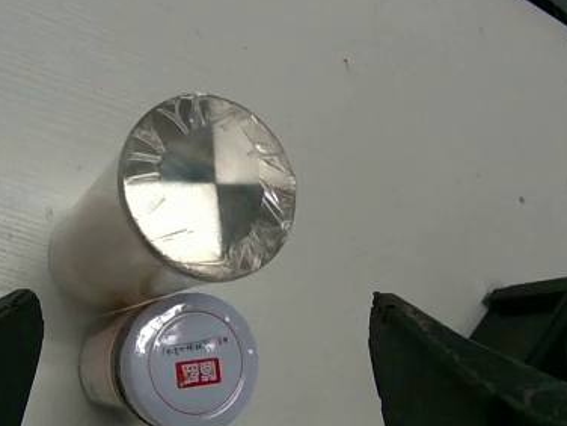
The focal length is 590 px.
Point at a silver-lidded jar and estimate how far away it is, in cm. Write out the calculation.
Pixel: (193, 206)
Edges: (111, 164), (248, 274)
Size in pixels = sqrt((248 - 111)^2 + (274 - 164)^2) = 176 px
True size: about 6.1 cm
Distance = focal length * true size / size in pixels = 590 * 6.1 / 176 = 20.4 cm
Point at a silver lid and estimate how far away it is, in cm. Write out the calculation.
Pixel: (207, 180)
Edges: (165, 101), (251, 273)
Size in pixels = sqrt((251 - 165)^2 + (273 - 101)^2) = 192 px
True size: about 6.8 cm
Distance = focal length * true size / size in pixels = 590 * 6.8 / 192 = 20.9 cm
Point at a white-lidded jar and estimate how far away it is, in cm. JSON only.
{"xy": [172, 361], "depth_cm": 25.2}
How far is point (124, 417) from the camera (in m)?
0.332
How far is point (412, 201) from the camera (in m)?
0.462
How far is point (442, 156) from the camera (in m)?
0.488
